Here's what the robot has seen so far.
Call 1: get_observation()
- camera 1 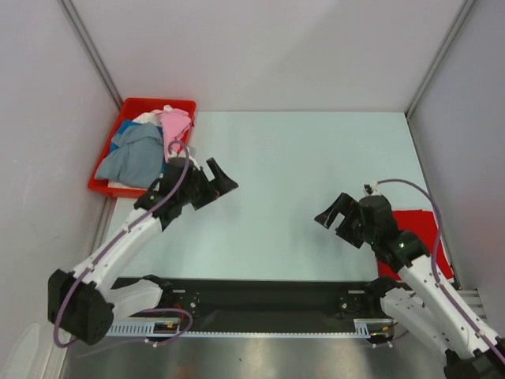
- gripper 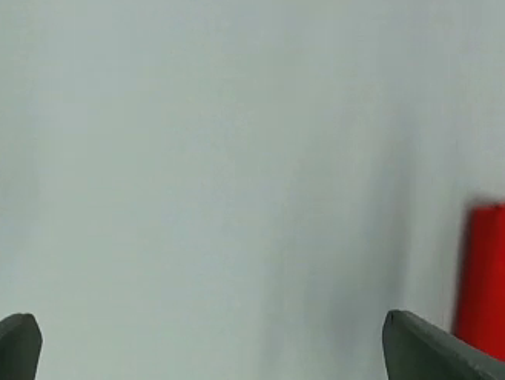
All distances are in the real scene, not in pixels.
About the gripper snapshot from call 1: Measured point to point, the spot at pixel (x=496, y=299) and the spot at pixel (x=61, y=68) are 48.3 cm apart.
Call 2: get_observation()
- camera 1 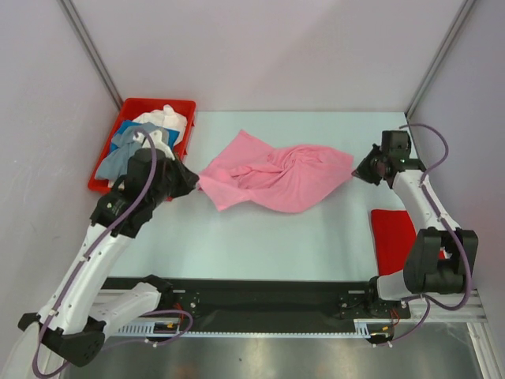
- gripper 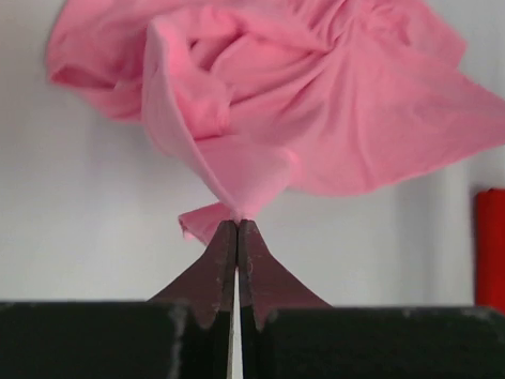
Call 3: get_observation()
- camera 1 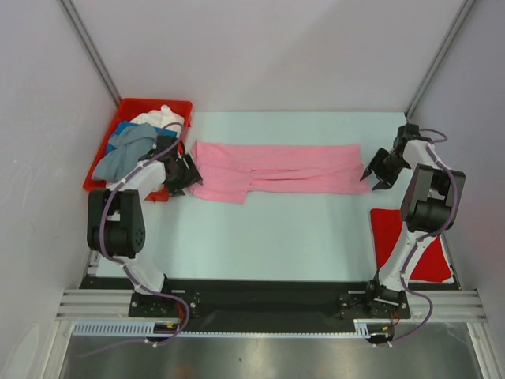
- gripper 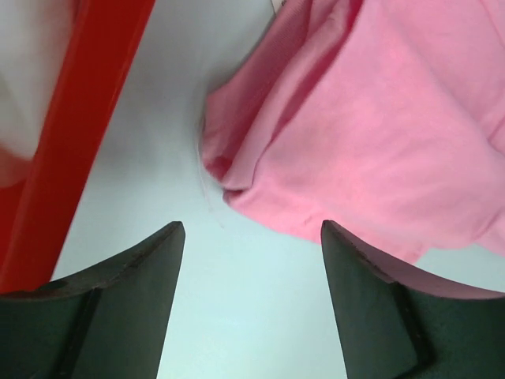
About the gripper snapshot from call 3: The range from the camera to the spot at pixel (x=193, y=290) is 20.5 cm.
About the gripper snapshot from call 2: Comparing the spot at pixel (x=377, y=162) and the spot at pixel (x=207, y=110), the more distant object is the spot at pixel (x=377, y=162).
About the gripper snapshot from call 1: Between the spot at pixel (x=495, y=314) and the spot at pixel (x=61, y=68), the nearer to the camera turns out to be the spot at pixel (x=61, y=68).
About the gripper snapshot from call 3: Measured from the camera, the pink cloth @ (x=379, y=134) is 18.1 cm away.
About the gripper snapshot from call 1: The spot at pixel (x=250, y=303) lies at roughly 39.5 cm from the camera.
